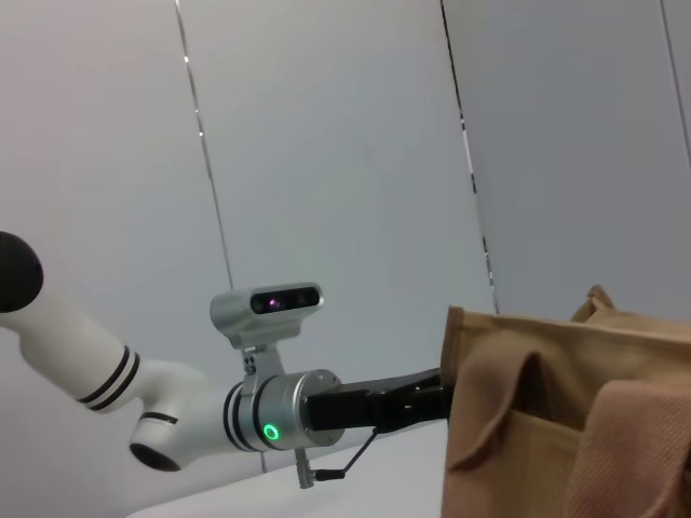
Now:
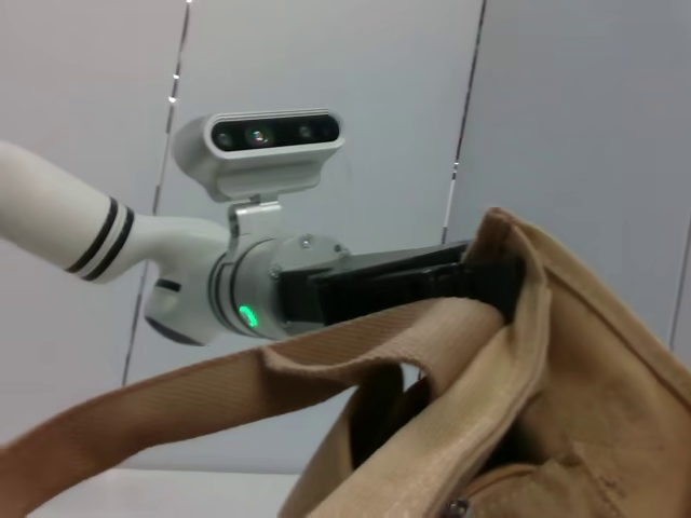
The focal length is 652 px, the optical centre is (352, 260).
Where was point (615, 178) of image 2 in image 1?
[600, 71]
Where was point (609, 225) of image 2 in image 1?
[609, 112]
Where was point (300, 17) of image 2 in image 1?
[280, 44]
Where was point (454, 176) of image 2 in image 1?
[462, 125]
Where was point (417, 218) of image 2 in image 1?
[443, 174]
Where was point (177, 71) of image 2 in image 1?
[199, 130]
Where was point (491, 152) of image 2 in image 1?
[486, 92]
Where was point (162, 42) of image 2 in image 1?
[178, 111]
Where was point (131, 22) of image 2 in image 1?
[147, 104]
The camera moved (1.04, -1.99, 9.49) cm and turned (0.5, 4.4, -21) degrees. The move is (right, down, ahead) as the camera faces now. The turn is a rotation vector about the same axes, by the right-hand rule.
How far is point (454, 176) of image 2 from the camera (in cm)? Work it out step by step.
In image 1: (462, 125)
Lens distortion: small
Corrected for the turn = (462, 125) rotated by (-0.5, -4.4, 21) degrees = (451, 171)
Parallax in y = 171 - 176 = -5 px, too small to triangulate
Depth by eye: about 94.5 cm
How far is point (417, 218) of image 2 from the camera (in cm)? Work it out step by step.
In image 1: (443, 174)
Lens distortion: small
Corrected for the turn = (443, 174) rotated by (-0.5, -4.4, 21) degrees = (417, 209)
Parallax in y = 209 - 218 = -9 px, too small to triangulate
Depth by eye: about 93.4 cm
